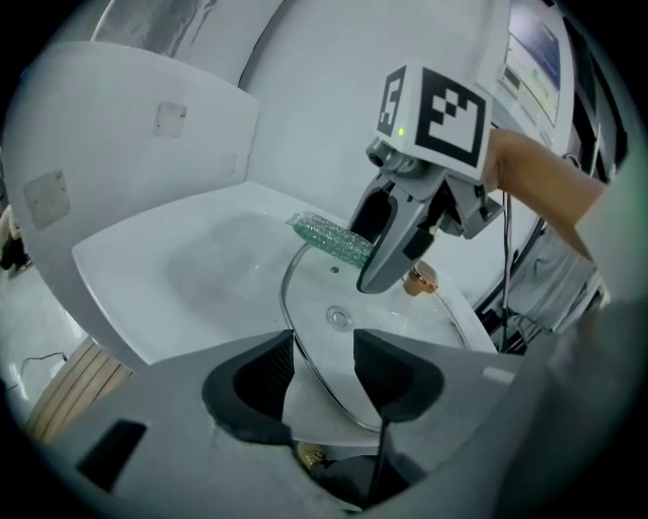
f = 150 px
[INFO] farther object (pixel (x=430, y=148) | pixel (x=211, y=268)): Pixel (x=211, y=268).
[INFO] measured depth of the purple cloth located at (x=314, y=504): No purple cloth in view.
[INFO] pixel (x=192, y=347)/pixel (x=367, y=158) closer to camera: Pixel (x=192, y=347).
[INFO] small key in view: No.
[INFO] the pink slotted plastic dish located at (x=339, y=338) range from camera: No pink slotted plastic dish in this image.
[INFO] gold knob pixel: (x=417, y=280)
